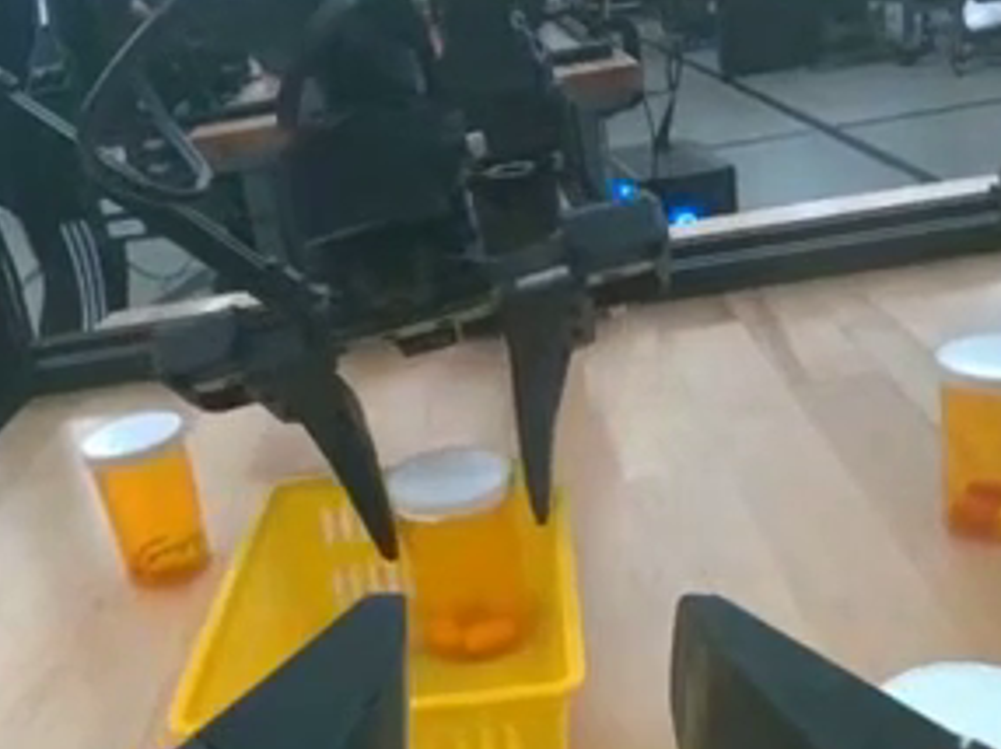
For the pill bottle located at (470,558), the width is 0.04 m.
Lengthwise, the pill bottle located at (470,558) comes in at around 0.07 m.
